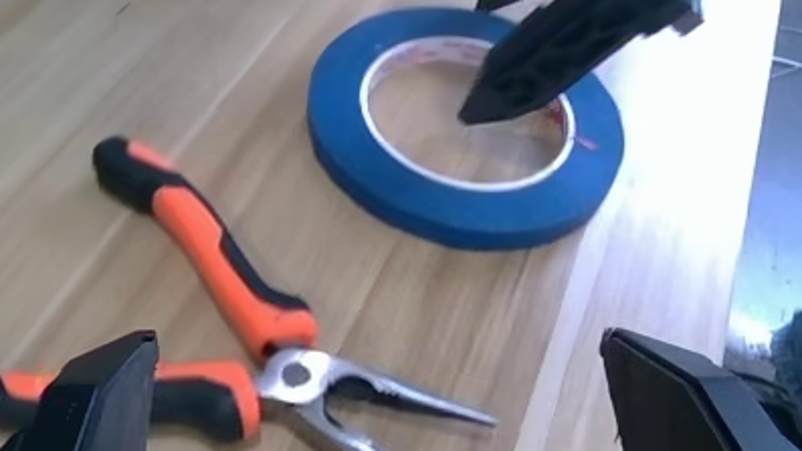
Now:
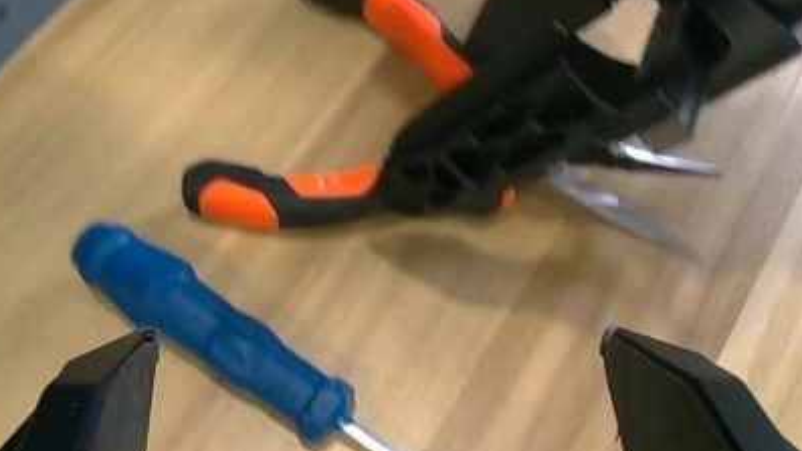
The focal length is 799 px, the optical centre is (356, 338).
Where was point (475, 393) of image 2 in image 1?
out of view
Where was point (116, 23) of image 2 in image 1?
out of view
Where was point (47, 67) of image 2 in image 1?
out of view
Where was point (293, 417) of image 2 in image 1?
out of view
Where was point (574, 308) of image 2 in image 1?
out of view
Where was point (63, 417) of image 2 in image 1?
on the gripper
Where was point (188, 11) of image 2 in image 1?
out of view
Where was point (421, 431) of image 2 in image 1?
out of view
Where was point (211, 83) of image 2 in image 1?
out of view
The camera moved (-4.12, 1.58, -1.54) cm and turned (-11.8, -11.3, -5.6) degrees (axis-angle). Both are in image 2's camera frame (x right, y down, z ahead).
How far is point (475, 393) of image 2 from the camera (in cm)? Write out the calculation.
Match in image 1: out of view, so can't triangulate
Depth ≈ 24.3 cm
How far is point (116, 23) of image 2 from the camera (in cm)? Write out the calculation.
Match in image 1: out of view, so can't triangulate
Depth ≈ 28.4 cm
